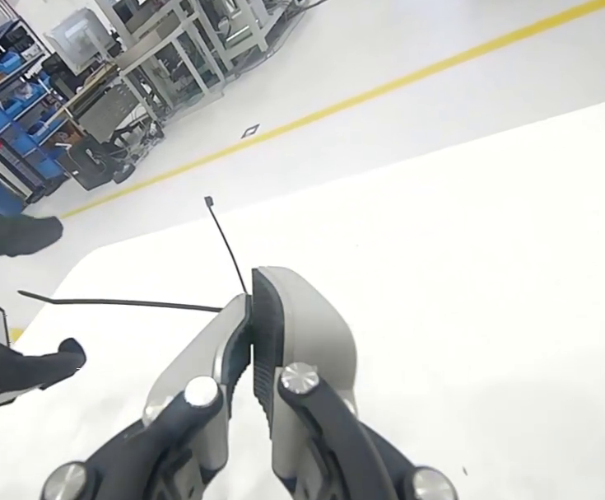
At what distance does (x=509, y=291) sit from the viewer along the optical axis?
0.223m

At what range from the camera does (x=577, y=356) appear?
0.609 ft

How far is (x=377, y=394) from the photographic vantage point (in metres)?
0.208

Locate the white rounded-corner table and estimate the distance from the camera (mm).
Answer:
[516, 254], 239 mm

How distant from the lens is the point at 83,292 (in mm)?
478

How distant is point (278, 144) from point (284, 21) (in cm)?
253.6

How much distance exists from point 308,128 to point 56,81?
10.239 feet

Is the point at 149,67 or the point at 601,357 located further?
the point at 149,67

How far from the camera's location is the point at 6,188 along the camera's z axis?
14.788 feet

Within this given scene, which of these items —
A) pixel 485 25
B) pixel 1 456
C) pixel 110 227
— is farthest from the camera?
pixel 110 227

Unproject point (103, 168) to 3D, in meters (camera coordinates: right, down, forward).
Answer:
(-1.948, -0.783, 3.412)

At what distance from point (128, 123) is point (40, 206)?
1589 millimetres

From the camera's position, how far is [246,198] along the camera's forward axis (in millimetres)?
1928

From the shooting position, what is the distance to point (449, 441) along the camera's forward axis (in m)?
0.177

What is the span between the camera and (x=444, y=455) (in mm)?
173

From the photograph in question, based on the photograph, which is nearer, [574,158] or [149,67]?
[574,158]

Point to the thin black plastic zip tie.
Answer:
(119, 301)

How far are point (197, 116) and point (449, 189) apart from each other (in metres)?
3.506

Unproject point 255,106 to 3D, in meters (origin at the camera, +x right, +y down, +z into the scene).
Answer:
(-0.373, -1.041, 2.819)
